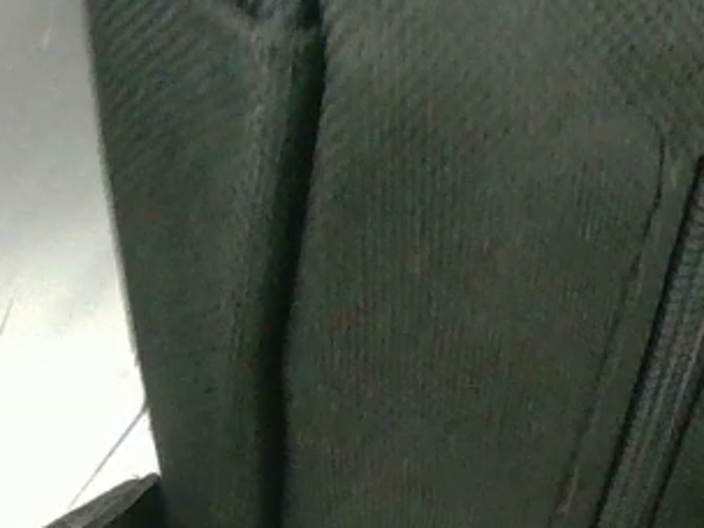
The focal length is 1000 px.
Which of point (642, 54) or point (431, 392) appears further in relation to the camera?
point (431, 392)

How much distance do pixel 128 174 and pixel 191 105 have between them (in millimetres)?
14

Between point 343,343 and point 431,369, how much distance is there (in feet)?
0.041

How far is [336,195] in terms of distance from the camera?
4.73 inches

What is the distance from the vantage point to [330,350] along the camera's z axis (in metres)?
0.130

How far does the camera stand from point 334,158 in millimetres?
118

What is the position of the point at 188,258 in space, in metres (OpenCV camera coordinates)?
(-0.019, 0.000, 0.126)

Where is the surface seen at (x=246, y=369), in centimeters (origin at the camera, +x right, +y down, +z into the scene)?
(-1.3, 1.4, 13.0)

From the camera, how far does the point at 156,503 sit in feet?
0.465

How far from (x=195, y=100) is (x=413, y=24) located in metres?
0.026

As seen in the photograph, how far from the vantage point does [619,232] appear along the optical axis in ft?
0.406

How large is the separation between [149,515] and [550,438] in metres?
0.057

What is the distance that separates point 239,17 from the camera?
0.110 m

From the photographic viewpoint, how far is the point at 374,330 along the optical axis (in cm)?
12.9

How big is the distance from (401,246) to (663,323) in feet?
0.121

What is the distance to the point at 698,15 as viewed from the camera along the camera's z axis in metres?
0.112

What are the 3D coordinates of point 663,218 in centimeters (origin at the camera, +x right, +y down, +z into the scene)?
(3.9, -0.6, 12.3)

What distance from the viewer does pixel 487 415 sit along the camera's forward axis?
13.6cm

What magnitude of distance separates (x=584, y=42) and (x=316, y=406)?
5.7 cm
